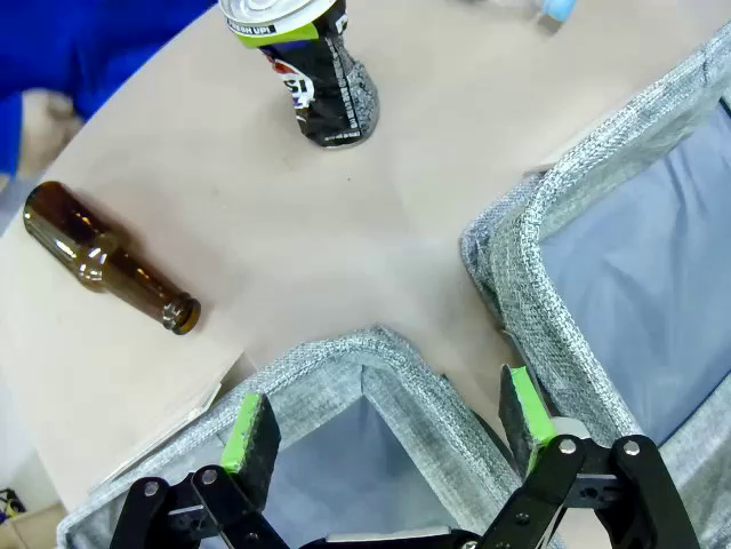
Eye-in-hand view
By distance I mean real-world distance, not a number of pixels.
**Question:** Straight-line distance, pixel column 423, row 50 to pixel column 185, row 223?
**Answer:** Straight line: 21.0 cm.

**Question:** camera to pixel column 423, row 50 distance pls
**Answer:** It's 26.3 cm away.

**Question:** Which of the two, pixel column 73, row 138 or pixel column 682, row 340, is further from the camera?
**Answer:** Farther: pixel column 73, row 138

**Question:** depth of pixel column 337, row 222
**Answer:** Approximately 26.0 cm.

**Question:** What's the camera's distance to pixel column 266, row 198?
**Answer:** The depth is 26.9 cm.

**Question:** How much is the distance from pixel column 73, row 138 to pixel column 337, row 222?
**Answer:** That's roughly 28.4 cm.

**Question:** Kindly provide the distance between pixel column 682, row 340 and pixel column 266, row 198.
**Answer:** Approximately 29.3 cm.

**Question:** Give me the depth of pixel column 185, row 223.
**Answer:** I'd say 27.7 cm.

